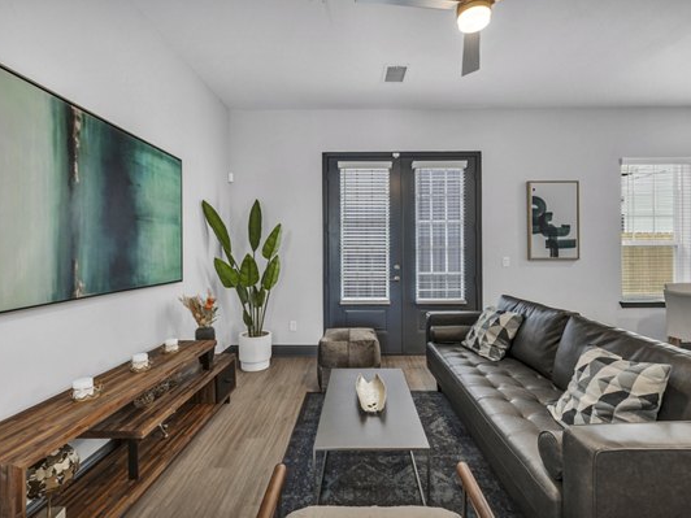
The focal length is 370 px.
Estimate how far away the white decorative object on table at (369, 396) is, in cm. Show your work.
Edges: (376, 374), (375, 414)
Physical span ≈ 21.6 cm
Apparent span = √((376 - 375)² + (414 - 374)²) = 40 px
Depth = focal length · physical span / apparent span = 370 · 21.6 / 40 = 199.8 cm
